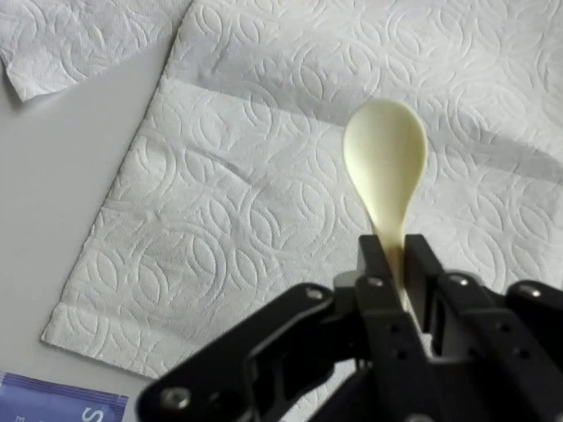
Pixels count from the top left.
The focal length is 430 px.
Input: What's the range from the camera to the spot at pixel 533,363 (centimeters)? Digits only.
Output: 8.2
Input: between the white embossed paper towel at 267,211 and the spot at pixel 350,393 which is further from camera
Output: white embossed paper towel at 267,211
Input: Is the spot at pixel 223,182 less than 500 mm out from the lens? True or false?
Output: true
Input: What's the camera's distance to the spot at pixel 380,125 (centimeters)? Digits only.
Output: 17.0
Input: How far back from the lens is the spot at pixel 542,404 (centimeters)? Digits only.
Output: 6.9
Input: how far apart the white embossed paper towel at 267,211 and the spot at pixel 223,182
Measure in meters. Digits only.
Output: 0.034
